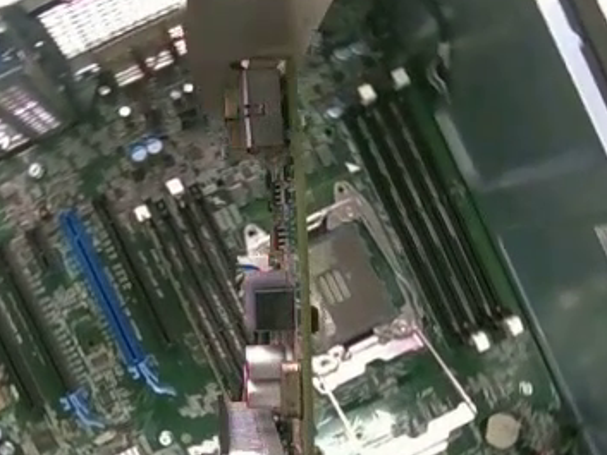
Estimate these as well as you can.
[request] How far off is the green motherboard near (109, 363) from whoever took this picture? Roughly is fine.
[reply] 36 cm.
[request] Please report the distance between the lens and the surface at (195, 248). Roughly is fine.
[reply] 37 cm.
[request] What's farther from the viewpoint: the surface at (272, 115) or the processor socket near (358, 309)?
[reply] The processor socket near (358, 309).
[request] From the camera, how far is the surface at (394, 76)? Roughly is fine.
[reply] 37 cm.
[request] What's the distance to the surface at (389, 21) from the camera position? Roughly is fine.
[reply] 39 cm.
[request] Please report the distance between the lens and the surface at (449, 321). Roughly is fine.
[reply] 38 cm.
[request] what depth is the surface at (344, 35) at
Roughly is fine.
[reply] 39 cm.
